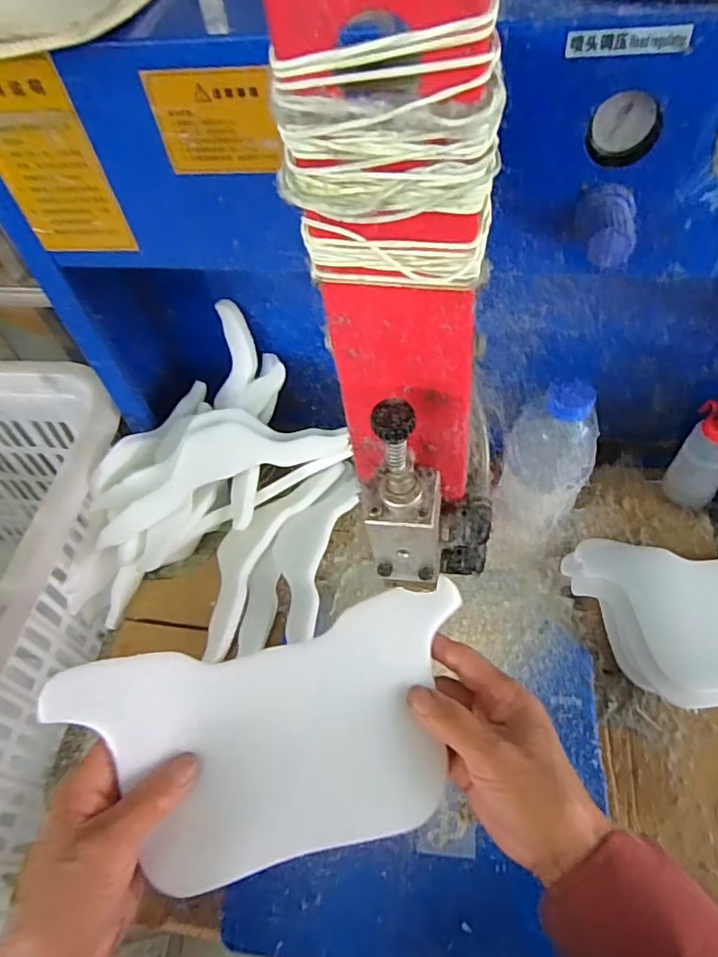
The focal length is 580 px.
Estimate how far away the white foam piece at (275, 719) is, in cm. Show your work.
Edge pixels: (36, 706), (461, 603)
Real size ~ 26.3 cm
Apparent size = sqrt((461 - 36)**2 + (706 - 603)**2) = 437 px
Distance = focal length * real size / apparent size = 580 * 26.3 / 437 = 34.9 cm
